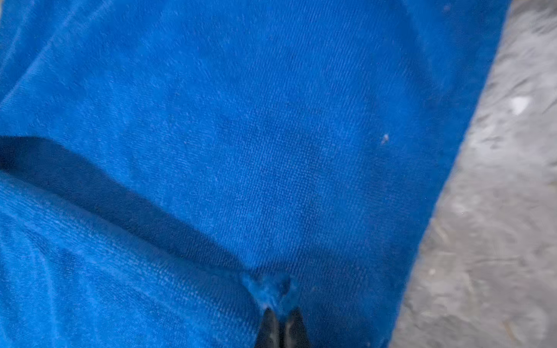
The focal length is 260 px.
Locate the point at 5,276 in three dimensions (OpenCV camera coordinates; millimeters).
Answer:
(-158, 56, 150)

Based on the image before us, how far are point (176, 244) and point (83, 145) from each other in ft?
0.238

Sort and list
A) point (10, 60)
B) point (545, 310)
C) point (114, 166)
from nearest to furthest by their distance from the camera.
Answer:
point (545, 310) < point (114, 166) < point (10, 60)

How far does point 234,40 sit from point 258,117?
34 millimetres

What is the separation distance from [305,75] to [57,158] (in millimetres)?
137

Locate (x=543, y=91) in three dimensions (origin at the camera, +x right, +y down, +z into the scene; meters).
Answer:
(0.091, -0.027, 0.087)

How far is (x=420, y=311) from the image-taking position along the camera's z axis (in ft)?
0.321

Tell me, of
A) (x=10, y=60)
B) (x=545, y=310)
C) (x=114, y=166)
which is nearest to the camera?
(x=545, y=310)

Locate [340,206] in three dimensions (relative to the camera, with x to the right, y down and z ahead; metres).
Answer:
(0.024, 0.012, 0.102)

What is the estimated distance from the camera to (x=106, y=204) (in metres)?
0.127

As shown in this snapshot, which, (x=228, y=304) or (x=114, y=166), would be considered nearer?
(x=228, y=304)

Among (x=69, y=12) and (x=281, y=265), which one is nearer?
(x=281, y=265)

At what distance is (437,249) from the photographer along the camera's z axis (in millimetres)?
96

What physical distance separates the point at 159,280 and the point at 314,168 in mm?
76

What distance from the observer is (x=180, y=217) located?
0.116m

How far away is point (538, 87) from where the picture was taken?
0.088 metres

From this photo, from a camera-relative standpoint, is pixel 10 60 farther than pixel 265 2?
Yes

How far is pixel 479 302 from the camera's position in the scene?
92 mm

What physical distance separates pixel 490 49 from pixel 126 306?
182mm

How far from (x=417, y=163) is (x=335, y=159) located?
1.20 inches

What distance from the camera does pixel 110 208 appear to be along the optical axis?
12.6 cm

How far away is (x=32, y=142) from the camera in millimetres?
145

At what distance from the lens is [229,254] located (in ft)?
0.361
